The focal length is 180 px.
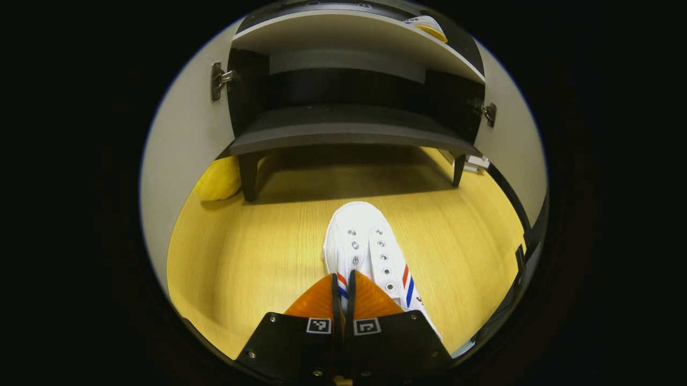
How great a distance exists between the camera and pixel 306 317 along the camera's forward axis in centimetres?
6.7

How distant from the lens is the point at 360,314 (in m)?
0.076

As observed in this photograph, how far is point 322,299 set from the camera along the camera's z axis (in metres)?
0.092

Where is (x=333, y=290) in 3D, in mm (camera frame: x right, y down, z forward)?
(-7, 77, 104)

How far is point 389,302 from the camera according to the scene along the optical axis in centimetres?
8.7

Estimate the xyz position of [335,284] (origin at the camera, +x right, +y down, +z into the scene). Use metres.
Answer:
(-0.006, 0.076, 0.112)

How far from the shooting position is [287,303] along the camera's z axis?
14.2 cm

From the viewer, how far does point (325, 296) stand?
0.314ft

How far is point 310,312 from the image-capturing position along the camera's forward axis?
0.076 meters

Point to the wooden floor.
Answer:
(241, 252)

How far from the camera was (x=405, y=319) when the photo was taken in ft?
0.200
